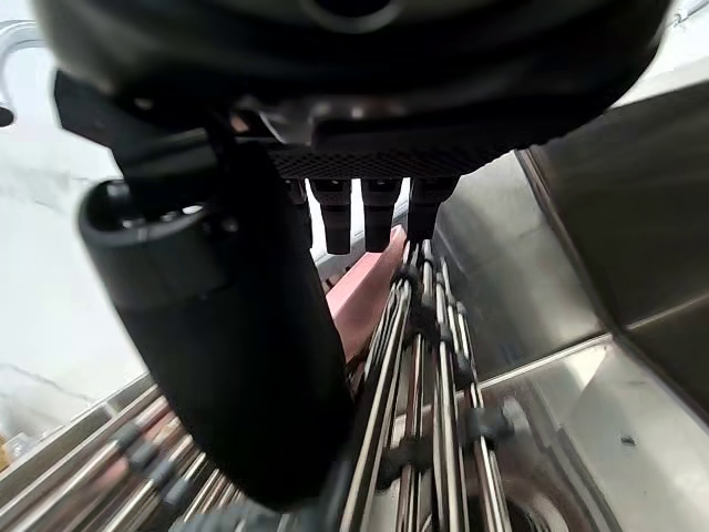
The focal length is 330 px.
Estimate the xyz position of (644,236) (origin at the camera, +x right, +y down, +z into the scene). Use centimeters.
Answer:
(21.0, -2.6, 24.5)

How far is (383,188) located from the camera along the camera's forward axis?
126 mm

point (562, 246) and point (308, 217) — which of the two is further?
point (562, 246)

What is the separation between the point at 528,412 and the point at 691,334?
5.20 inches

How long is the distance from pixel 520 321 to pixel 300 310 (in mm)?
304

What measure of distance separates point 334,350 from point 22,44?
1.337 ft

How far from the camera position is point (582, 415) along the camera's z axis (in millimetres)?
254

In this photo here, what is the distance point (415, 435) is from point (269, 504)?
0.038 meters

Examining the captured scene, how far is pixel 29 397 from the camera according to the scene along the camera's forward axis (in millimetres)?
736

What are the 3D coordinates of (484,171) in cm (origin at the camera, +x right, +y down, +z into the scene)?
(10.6, -8.5, 28.4)

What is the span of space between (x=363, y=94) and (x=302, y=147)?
0.017 m

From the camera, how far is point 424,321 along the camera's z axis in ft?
0.389

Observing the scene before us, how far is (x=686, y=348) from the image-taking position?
237mm

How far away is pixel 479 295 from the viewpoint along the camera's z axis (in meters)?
0.317

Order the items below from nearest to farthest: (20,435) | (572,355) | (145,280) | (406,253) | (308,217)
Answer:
1. (145,280)
2. (308,217)
3. (406,253)
4. (572,355)
5. (20,435)

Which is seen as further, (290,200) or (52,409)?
(52,409)

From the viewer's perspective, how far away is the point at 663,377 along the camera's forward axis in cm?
23.5

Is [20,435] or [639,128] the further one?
[20,435]

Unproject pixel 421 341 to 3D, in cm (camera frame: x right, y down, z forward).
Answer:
(2.1, 2.4, 11.2)

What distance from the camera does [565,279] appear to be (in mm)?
290

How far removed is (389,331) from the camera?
4.25 inches

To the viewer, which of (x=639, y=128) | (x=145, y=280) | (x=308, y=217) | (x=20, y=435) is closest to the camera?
(x=145, y=280)

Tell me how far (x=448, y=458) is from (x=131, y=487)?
20.1 cm
